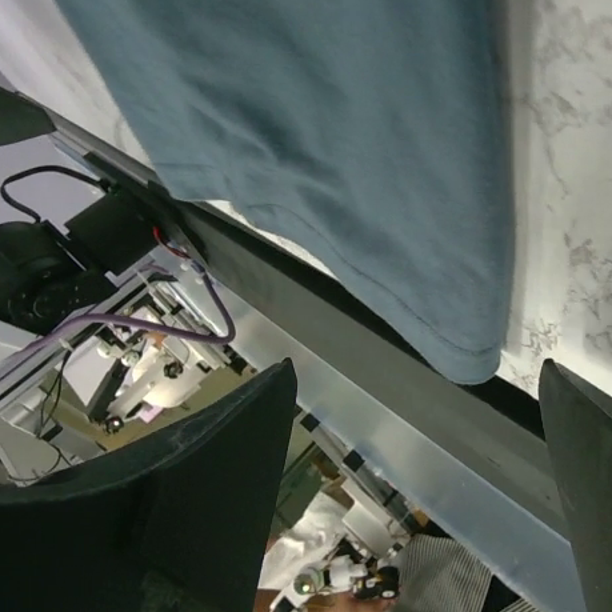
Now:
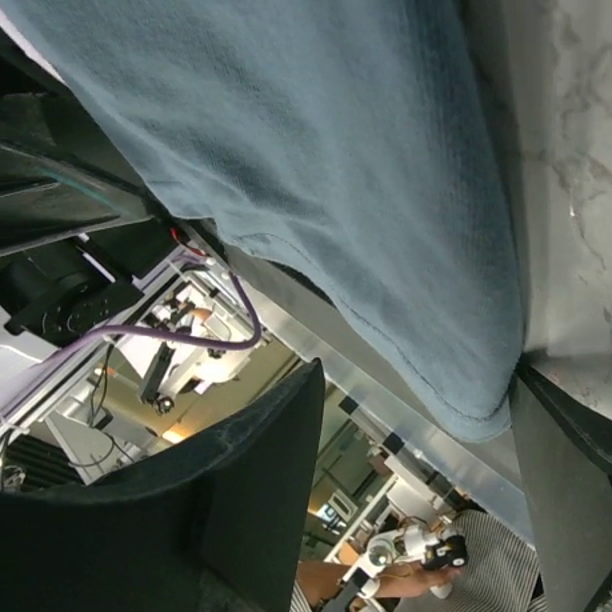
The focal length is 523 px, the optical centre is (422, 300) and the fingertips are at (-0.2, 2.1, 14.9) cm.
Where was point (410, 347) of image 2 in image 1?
[408, 290]
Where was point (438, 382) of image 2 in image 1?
[433, 316]
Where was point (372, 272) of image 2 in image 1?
[376, 225]
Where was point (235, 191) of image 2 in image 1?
[263, 150]
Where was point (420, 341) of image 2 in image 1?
[419, 280]
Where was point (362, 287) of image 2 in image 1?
[364, 241]
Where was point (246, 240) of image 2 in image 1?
[253, 210]
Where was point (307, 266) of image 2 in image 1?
[308, 235]
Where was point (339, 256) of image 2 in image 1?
[344, 217]
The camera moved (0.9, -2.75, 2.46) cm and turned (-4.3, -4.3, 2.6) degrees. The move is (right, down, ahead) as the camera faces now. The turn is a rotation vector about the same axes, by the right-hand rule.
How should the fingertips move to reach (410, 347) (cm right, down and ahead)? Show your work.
In image 1: (408, 290)
Lens distortion: small
Corrected for the turn = (408, 290) rotated by (4.3, 4.3, -2.6) degrees = (446, 250)
Disparity in y = 250 - 347 = -97 px
Pixels from centre = 250 - 300 = -50 px
Depth = (focal length × move down - pixels from centre × move ahead) / disparity = (523 × (-2.75) - (-50) × 2.46) / (-97) = (-1438.25 - (-123)) / (-97) = -1315.25 / (-97) = 13.6 cm
Right of the camera = (x - centre x) × depth / focal length = (410 - 422) × 13.6 / 523 = -0.3 cm
Down from the camera = (y - centre y) × depth / focal length = (347 - 300) × 13.6 / 523 = 1.2 cm
From the fingertips = (right, down, depth) - fingertips = (-0.3, 1.2, 13.6) - (-0.2, 2.1, 14.9) = (-0.1, -0.9, -1.3) cm
Would closing now pinch that exact spot? maybe
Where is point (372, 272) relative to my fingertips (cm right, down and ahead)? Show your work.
In image 1: (376, 225)
Lens distortion: small
Corrected for the turn = (376, 225) rotated by (4.3, 4.3, -2.6) degrees = (411, 186)
Disparity in y = 186 - 272 = -86 px
Pixels from centre = 186 - 300 = -114 px
Depth = (focal length × move down - pixels from centre × move ahead) / disparity = (523 × (-2.75) - (-114) × 2.46) / (-86) = (-1438.25 - (-280.44)) / (-86) = -1157.81 / (-86) = 13.5 cm
Right of the camera = (x - centre x) × depth / focal length = (372 - 422) × 13.5 / 523 = -1.3 cm
Down from the camera = (y - centre y) × depth / focal length = (272 - 300) × 13.5 / 523 = -0.7 cm
From the fingertips = (right, down, depth) - fingertips = (-1.3, -0.7, 13.5) - (-0.2, 2.1, 14.9) = (-1.1, -2.8, -1.4) cm
Would closing now pinch that exact spot? no
